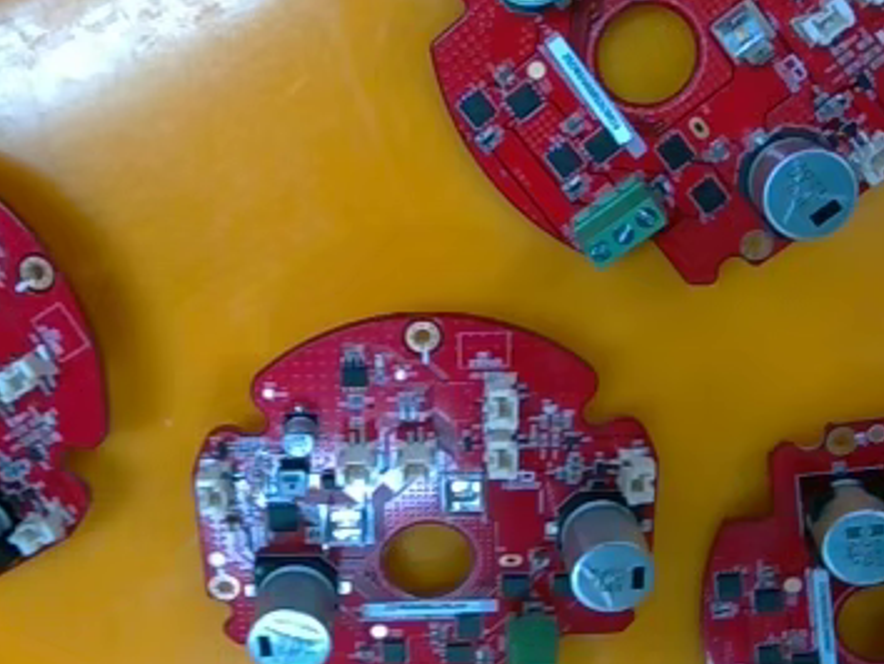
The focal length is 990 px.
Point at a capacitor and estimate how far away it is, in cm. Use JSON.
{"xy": [605, 552], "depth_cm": 18.1}
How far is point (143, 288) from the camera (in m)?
0.195
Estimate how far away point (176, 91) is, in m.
0.187
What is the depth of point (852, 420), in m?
0.203
